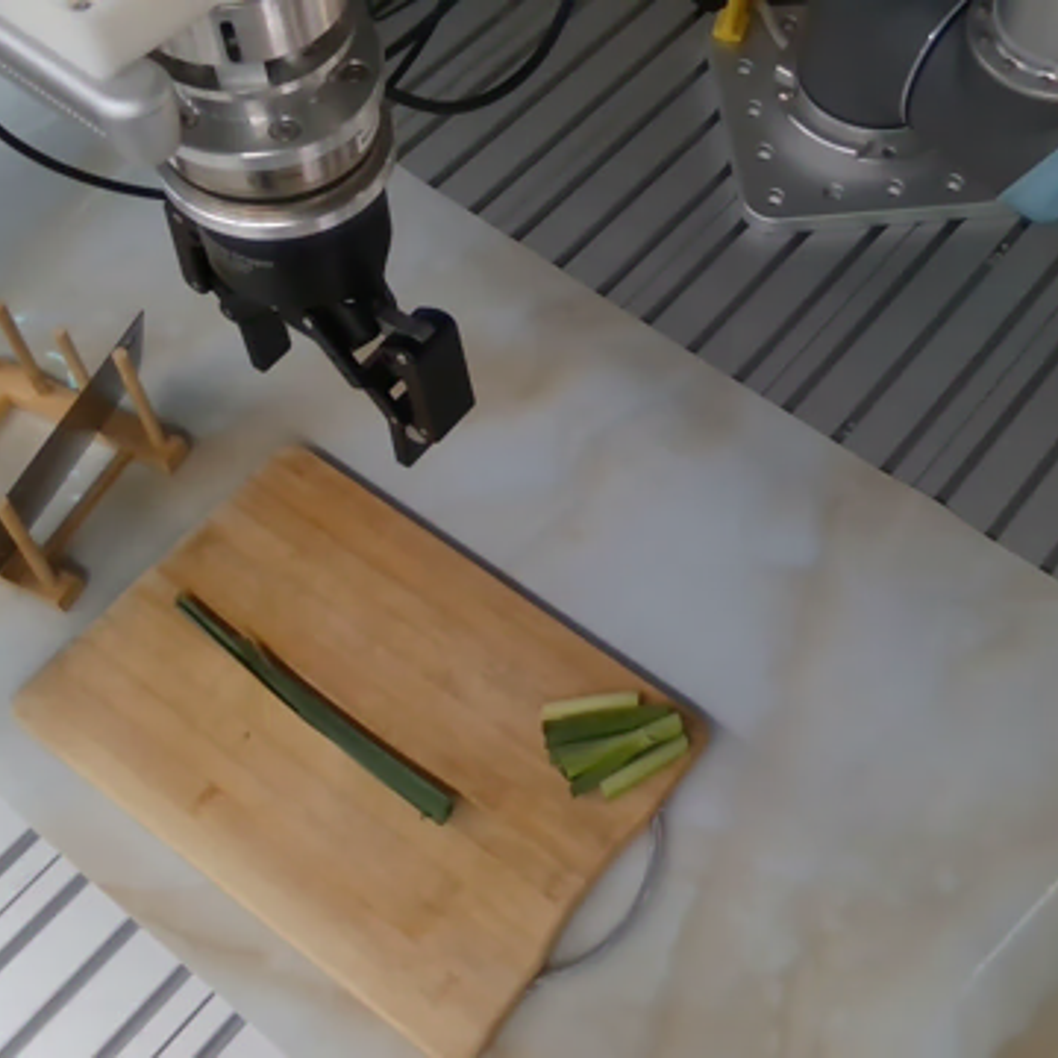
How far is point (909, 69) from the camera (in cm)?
91.0
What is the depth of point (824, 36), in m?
0.953
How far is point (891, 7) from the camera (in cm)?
90.2
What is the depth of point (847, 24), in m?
0.929
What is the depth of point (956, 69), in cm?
88.6
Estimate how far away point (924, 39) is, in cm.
89.7
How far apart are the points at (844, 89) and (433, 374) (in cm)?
54.4
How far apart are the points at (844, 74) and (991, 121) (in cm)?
13.4
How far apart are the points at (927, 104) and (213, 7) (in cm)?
61.2
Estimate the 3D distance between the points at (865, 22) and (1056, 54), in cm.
15.5
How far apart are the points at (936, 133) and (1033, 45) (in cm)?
11.6
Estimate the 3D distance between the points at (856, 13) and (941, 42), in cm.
6.4
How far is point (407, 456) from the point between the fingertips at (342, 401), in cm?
5.1
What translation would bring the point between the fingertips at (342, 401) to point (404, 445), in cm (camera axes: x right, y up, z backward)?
3.4, -2.3, 3.4
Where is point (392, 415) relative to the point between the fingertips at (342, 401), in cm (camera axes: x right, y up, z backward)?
3.3, -1.2, 5.8
